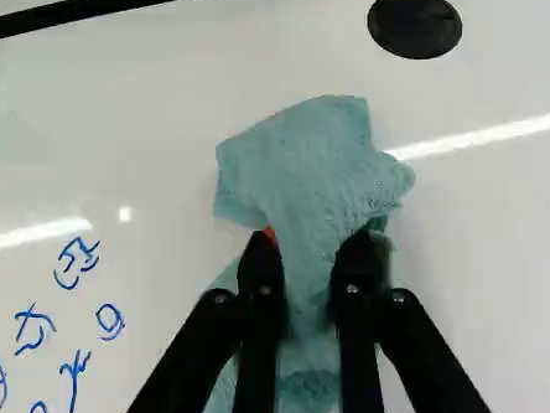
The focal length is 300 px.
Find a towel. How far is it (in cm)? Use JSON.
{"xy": [314, 168], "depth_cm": 14.8}
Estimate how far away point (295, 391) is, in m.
0.144
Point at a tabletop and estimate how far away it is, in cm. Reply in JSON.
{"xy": [530, 273], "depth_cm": 20.2}
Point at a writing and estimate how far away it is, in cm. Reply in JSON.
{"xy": [34, 330], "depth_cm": 19.3}
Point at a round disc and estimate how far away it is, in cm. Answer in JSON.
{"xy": [414, 25], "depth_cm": 28.5}
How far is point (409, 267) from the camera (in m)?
0.205
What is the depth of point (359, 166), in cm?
14.9
